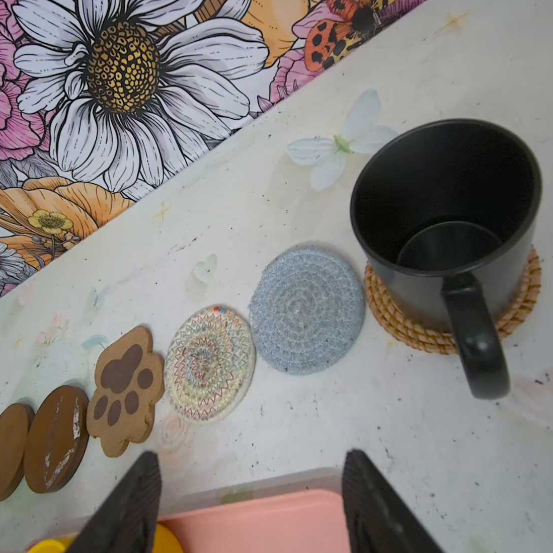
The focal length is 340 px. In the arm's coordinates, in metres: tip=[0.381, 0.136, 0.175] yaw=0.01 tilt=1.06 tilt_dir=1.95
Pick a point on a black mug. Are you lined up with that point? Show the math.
Black mug: pixel (447, 202)
Spot straight below the gripper: (386, 466)
Error right in the image ≈ 0.074 m
Error up in the image ≈ 0.142 m
Image right, in the arm's axes = (cos(yaw), sin(yaw)) = (cos(0.01), sin(0.01)) = (1.000, 0.010)
Image up, in the arm's axes = (-sin(yaw), cos(yaw)) = (-0.010, 1.000)
Move = error right * image right + error up * image up = 0.074 * (1.000, 0.010) + 0.142 * (-0.010, 1.000) = (0.073, 0.143) m
New position = tip + move = (0.381, 0.136) + (0.073, 0.143) = (0.454, 0.279) m
Distance to move = sqrt(0.073^2 + 0.143^2) = 0.161 m
Lined up (within 0.02 m)? 0.161 >= 0.02, so no
